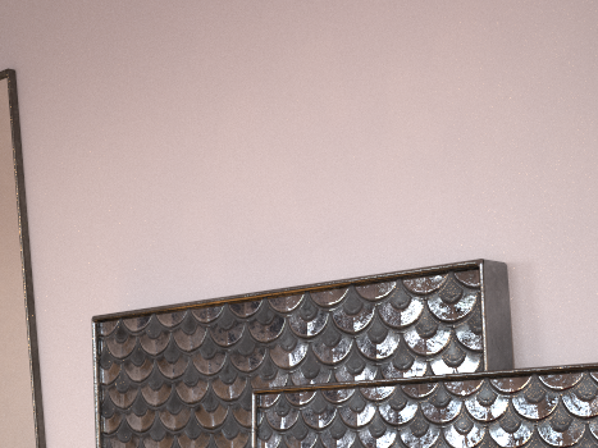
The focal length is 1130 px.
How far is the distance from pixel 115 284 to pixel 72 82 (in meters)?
0.60

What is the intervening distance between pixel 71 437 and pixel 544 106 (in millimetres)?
1734

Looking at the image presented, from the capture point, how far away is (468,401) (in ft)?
7.24

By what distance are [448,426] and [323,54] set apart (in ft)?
3.17

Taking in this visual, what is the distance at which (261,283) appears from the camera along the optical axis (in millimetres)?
2815

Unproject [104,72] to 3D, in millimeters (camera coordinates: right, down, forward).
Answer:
(-534, -411, 3242)

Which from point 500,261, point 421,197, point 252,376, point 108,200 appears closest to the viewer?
point 500,261

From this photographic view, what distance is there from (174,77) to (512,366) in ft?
4.10

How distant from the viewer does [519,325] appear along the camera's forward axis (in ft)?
7.65

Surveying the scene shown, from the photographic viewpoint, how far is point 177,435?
2.85m

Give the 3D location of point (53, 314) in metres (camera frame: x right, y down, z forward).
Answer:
(-0.72, 0.27, 3.36)

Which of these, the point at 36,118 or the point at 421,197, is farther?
the point at 36,118

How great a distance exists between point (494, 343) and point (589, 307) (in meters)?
0.20

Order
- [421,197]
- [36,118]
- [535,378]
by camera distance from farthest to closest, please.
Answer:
1. [36,118]
2. [421,197]
3. [535,378]

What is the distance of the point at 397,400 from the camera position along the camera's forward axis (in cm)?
232

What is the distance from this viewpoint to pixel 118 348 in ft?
9.94

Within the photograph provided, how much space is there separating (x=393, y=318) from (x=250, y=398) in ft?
1.52

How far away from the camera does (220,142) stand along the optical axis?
293cm

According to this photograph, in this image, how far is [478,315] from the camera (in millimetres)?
2298

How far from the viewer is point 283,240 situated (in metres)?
2.77

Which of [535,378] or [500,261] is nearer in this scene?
[535,378]

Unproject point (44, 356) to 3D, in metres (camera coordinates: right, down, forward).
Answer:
(-0.76, 0.39, 3.38)

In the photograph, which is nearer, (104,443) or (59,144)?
(104,443)
